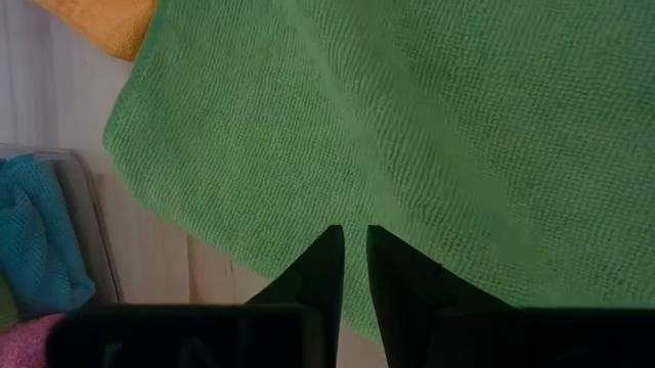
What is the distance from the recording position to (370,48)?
13.3cm

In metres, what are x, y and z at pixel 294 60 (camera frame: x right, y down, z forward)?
(-0.017, -0.059, 0.155)

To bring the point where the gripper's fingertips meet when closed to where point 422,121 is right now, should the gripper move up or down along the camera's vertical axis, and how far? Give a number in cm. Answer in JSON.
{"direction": "up", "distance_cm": 4.5}

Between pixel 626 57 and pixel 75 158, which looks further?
pixel 75 158

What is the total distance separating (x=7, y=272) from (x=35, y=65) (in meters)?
0.144

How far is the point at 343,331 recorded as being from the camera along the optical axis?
163mm

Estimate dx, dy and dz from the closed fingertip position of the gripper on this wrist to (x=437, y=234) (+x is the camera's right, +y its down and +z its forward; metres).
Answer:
(0.032, 0.000, 0.021)

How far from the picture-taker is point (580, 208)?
12.0 centimetres

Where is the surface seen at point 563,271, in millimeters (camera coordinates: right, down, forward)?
(88, 32, 124)

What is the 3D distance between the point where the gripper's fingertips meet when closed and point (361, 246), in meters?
0.042

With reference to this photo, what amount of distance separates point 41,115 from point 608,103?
12.81 inches

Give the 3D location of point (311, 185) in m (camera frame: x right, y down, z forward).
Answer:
(-0.009, -0.001, 0.159)

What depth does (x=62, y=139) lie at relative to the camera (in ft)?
0.745

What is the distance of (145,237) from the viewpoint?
0.676 ft

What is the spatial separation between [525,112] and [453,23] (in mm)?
44

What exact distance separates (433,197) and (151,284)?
18.1 cm

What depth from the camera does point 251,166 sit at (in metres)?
0.167

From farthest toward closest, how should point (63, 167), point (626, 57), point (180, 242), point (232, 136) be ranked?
point (63, 167) → point (180, 242) → point (232, 136) → point (626, 57)

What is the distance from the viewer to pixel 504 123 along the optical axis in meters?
0.126

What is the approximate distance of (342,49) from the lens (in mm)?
135

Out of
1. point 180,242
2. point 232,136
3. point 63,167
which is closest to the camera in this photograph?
point 232,136

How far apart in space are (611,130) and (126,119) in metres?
0.217

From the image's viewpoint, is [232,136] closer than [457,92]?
No

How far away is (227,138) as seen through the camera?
17.0 centimetres

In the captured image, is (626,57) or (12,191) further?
(12,191)

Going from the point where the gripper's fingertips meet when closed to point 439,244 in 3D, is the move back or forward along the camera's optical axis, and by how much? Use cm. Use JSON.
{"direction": "forward", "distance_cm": 2.1}

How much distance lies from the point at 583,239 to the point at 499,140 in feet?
0.154
